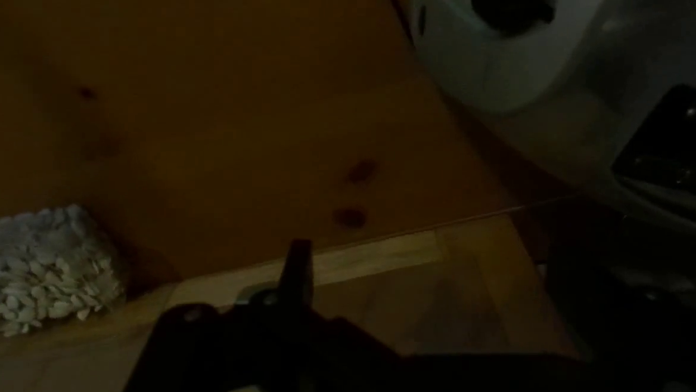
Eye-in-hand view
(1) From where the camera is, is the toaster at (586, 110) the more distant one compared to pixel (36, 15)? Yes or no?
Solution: No
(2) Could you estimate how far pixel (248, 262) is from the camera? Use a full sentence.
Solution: Pixel (248, 262) lies at roughly 43.9 centimetres from the camera.
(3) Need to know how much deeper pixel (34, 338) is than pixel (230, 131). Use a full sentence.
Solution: Pixel (34, 338) sits deeper in the scene than pixel (230, 131), by 9.0 centimetres.
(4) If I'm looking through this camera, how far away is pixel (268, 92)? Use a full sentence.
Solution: The range from the camera to pixel (268, 92) is 33.2 centimetres.
